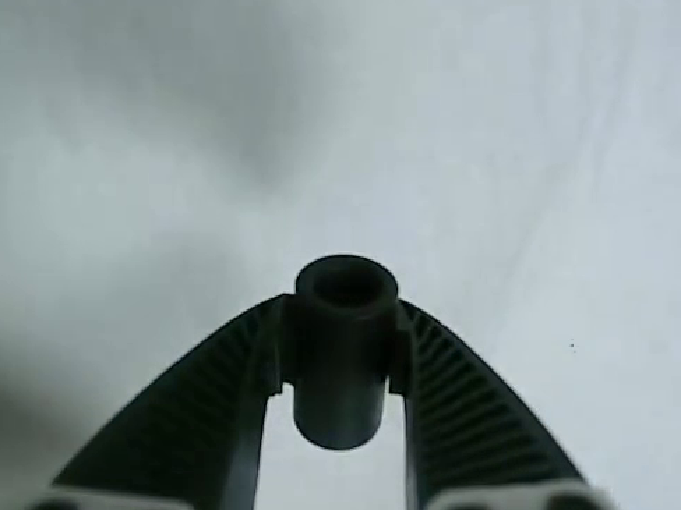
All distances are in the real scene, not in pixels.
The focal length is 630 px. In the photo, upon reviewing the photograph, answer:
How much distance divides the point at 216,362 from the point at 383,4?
3.66 inches

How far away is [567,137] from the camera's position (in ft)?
0.529

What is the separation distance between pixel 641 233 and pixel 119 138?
14.3 centimetres

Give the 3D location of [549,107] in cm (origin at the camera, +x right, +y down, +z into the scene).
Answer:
(5.3, -3.8, 15.8)

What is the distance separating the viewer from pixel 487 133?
16.1 cm

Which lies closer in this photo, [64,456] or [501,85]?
[501,85]

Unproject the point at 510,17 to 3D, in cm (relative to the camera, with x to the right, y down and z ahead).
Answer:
(4.1, -5.8, 15.0)

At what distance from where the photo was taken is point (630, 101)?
15.7 cm

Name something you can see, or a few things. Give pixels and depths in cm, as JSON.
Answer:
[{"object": "white table", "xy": [574, 103], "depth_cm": 15.8}, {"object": "black sleeve", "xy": [346, 291], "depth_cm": 13.3}]

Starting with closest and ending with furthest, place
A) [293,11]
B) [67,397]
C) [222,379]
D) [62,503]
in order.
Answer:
[62,503]
[222,379]
[293,11]
[67,397]

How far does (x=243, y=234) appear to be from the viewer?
17.4 centimetres

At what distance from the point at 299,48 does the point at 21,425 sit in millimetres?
144

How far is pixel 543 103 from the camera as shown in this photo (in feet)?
0.518

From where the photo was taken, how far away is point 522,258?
0.575 feet

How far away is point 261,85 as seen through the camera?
0.518 feet

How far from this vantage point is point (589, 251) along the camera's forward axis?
174 millimetres

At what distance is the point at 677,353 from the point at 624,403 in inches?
0.88

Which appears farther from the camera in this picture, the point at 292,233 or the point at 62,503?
the point at 292,233
